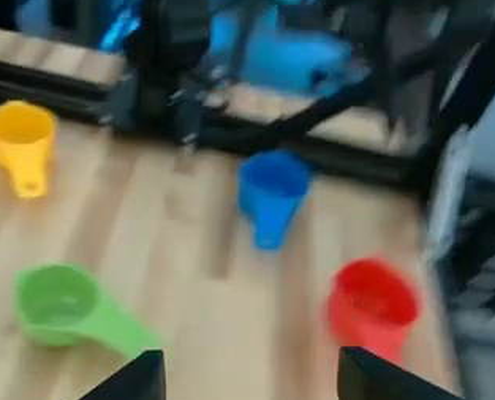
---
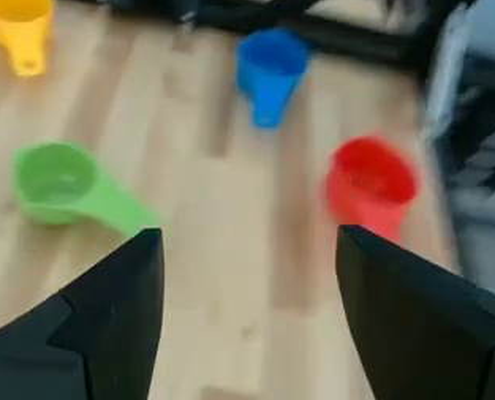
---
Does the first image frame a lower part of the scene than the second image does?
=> no
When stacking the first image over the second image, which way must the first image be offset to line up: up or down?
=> up
